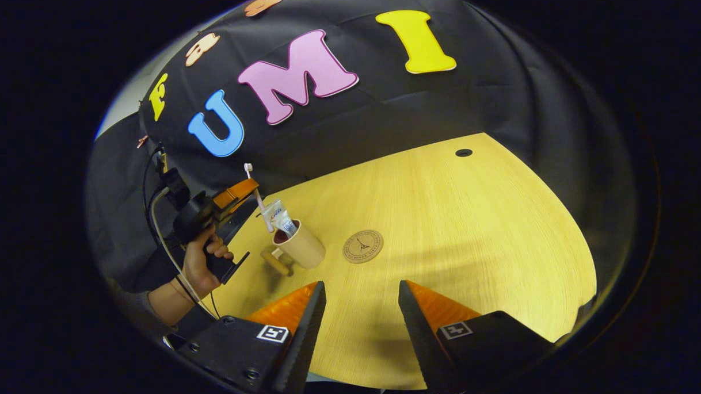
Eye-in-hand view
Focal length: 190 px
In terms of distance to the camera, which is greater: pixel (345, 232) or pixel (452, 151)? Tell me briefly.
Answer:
Probably pixel (452, 151).
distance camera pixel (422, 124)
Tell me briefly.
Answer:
I'd say 53.5cm.
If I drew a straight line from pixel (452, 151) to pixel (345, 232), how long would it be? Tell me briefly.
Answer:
Somewhere around 40.6cm.
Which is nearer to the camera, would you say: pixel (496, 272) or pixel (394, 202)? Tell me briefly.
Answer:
Pixel (496, 272), by the look of it.
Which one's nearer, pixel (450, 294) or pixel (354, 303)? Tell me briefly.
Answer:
Pixel (450, 294), it seems.
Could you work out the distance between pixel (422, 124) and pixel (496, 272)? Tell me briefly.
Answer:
Around 53.5cm, point to point.
